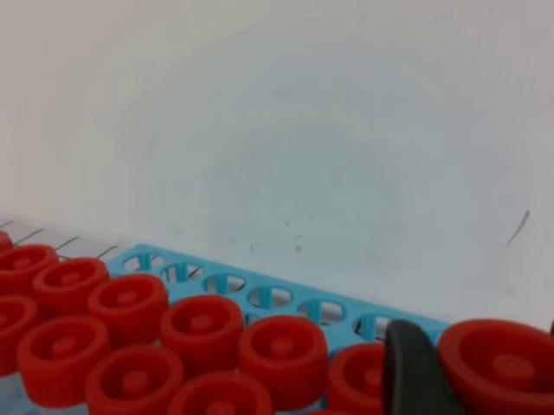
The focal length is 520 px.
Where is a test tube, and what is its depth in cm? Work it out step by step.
Position in the image: (283, 347)
Edges: (239, 363), (326, 363)
Span in pixels = 326 − 239 = 87 px
Real span ≈ 2.9 cm
Distance = focal length × real span ÷ span in pixels = 520 × 2.9 ÷ 87 = 17.3 cm
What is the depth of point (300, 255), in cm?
42.8
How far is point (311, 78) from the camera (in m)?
0.369
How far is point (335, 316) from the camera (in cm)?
38.0
